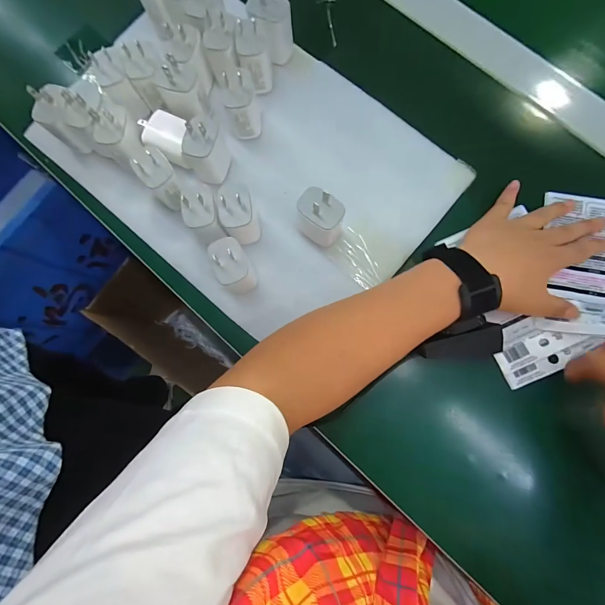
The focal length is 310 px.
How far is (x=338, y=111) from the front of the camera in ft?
1.09

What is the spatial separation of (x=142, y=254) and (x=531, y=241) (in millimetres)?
383

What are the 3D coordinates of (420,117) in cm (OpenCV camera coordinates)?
(14.6, -22.9, 38.6)

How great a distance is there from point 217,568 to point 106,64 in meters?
0.41

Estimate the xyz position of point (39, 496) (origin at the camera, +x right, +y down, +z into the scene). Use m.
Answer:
(-0.200, 0.148, 0.237)

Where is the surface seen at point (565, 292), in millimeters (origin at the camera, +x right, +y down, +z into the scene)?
(256, -10, 302)

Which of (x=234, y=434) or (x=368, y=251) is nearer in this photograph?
(x=234, y=434)

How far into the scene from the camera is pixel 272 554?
0.637 feet

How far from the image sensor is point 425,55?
359 mm

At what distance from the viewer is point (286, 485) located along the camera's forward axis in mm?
392

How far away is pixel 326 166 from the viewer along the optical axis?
0.33 metres

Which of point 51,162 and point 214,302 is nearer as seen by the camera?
point 214,302

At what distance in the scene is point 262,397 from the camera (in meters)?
0.22

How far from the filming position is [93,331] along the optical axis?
0.72 m

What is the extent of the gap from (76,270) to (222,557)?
0.63 m

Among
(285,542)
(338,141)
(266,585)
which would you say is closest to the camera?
(266,585)

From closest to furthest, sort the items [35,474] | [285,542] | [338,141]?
[285,542] < [35,474] < [338,141]

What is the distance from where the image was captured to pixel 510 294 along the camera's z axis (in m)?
0.27

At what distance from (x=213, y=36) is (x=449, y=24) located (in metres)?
0.26

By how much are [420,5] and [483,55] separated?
9.1cm

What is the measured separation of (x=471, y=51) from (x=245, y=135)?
10.48 inches

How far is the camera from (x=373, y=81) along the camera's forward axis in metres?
0.38

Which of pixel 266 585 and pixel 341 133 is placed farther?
pixel 341 133
